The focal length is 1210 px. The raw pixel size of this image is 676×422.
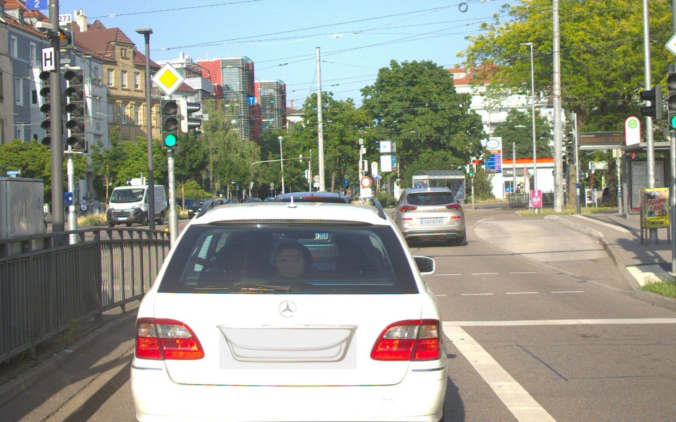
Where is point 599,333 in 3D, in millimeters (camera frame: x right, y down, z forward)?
(2871, 1372, 13163)

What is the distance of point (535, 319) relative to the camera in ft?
47.7

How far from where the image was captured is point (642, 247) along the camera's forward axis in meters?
25.9

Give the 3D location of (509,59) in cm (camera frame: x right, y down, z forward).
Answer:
(1046, -879, 7255)

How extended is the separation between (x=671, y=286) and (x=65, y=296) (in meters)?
9.99

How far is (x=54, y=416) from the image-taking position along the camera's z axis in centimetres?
772

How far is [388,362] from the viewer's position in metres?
5.99

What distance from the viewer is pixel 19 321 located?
8.81 m

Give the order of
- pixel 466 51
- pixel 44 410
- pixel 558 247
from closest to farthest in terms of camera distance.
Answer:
1. pixel 44 410
2. pixel 558 247
3. pixel 466 51

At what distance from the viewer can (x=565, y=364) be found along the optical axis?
35.5ft

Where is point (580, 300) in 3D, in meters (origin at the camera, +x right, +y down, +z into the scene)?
(3.41, 1.31, 16.81)

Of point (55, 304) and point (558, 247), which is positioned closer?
point (55, 304)

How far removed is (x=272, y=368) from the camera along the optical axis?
6062 millimetres

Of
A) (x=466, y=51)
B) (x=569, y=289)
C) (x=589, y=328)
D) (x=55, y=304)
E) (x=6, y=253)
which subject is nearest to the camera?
(x=6, y=253)

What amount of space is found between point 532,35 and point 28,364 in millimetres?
58318

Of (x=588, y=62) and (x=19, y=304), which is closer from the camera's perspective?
(x=19, y=304)

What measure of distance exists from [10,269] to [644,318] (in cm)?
861

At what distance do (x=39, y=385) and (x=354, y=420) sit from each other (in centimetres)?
359

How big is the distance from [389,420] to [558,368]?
4.95 metres

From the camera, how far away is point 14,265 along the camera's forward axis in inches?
344

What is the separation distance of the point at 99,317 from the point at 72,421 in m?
4.21

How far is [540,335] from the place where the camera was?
42.1 feet

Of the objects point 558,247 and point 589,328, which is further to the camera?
point 558,247
